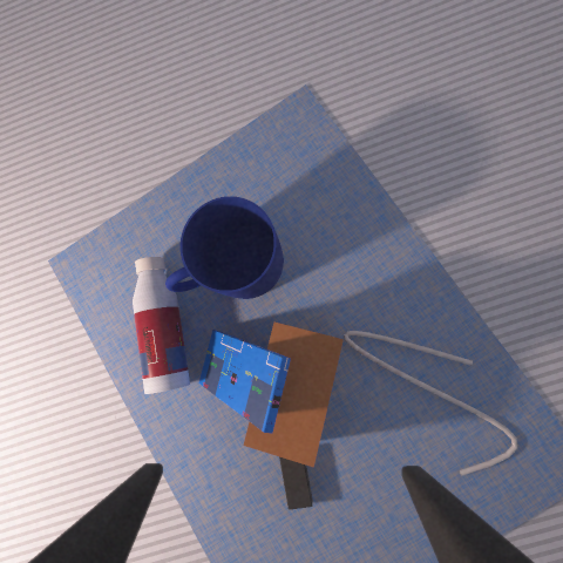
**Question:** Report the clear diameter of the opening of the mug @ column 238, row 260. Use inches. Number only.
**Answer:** 3.2

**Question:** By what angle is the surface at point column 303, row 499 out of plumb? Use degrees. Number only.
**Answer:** 89

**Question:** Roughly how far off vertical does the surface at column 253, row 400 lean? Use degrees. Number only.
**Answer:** 39

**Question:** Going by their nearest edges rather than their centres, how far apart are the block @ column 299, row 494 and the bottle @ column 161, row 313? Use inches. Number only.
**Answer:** 4.4

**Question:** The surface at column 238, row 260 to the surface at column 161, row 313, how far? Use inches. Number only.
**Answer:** 3.9

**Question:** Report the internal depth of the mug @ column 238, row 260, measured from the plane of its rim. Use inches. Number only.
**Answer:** 3.4

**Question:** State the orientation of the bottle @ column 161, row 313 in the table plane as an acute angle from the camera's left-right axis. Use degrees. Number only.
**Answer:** 79

